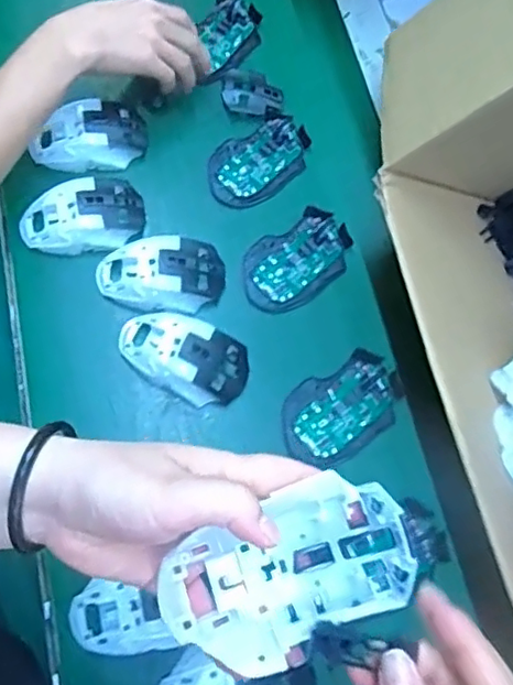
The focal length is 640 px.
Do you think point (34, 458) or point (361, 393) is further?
point (361, 393)

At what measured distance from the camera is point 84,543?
29.1 cm

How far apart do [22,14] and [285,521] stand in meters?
0.662

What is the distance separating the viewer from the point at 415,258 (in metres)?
0.611

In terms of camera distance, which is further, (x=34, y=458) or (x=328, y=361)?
(x=328, y=361)

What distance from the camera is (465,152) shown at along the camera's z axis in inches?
20.62

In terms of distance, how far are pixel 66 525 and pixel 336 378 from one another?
0.345 metres

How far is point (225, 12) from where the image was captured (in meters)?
0.685

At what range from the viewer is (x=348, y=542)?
1.059ft

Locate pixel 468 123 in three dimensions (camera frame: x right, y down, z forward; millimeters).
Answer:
(156, -163, 479)

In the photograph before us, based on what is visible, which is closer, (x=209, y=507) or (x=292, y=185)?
(x=209, y=507)

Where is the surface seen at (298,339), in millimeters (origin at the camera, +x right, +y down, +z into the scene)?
(38, -4, 602)

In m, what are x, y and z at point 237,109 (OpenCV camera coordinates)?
(-0.021, -0.245, 0.655)

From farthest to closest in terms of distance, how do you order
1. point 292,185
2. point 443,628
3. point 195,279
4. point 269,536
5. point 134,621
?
point 292,185 → point 195,279 → point 134,621 → point 269,536 → point 443,628

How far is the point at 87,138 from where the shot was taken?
0.597 metres

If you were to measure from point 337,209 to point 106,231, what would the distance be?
0.227 meters

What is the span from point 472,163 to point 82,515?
432 mm

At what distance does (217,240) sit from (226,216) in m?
0.030

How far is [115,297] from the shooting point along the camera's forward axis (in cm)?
58.0

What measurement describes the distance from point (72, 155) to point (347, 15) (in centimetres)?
36.4

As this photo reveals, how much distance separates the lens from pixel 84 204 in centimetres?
57.8

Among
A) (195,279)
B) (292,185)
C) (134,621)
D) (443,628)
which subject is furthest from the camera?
(292,185)

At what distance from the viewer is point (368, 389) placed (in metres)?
0.582
